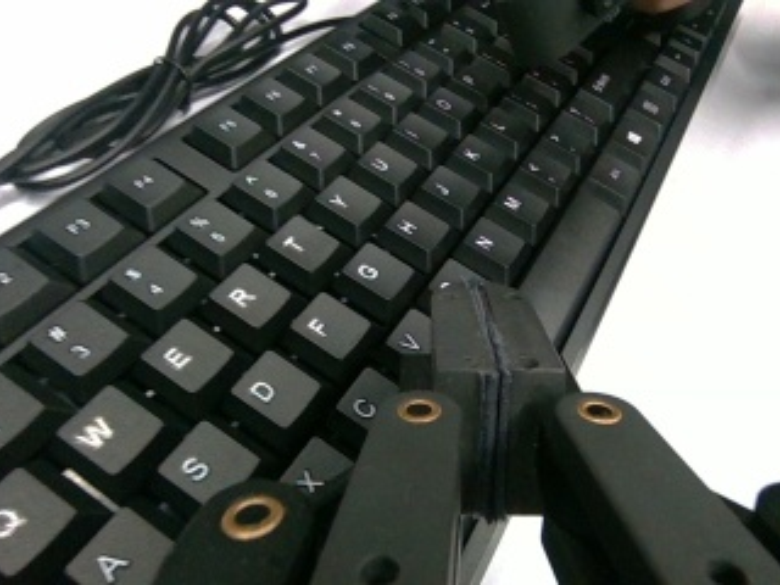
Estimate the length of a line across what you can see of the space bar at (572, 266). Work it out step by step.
Actual span ~ 1.6 cm
Edges: (542, 249), (592, 278)
Span in pixels = sqrt((592 - 542)**2 + (278 - 249)**2) = 58 px
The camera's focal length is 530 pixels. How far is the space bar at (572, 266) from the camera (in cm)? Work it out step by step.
Depth = focal length * actual span / span in pixels = 530 * 1.6 / 58 = 14.6 cm
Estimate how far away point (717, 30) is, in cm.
26.1
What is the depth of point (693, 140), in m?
0.219
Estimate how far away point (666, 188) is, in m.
0.199
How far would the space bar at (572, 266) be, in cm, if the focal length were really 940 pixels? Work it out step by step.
Depth = focal length * actual span / span in pixels = 940 * 1.6 / 58 = 25.9 cm
